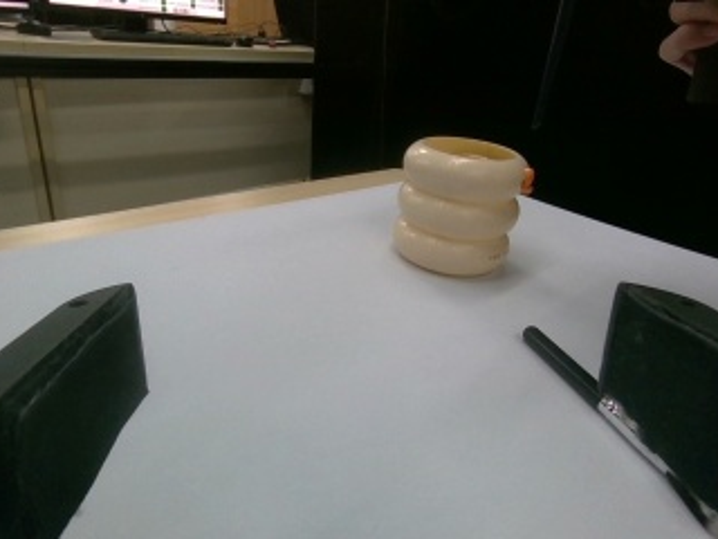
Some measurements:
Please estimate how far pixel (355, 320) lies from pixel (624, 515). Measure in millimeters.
The distance is about 182 mm.
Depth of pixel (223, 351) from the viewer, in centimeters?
Approximately 29.0 cm.
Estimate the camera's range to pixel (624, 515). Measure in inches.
Roughly 8.9 in.
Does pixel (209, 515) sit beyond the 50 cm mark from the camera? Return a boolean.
false
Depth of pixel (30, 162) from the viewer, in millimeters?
Close to 1261 mm.
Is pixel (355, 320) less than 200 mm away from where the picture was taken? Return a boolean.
false
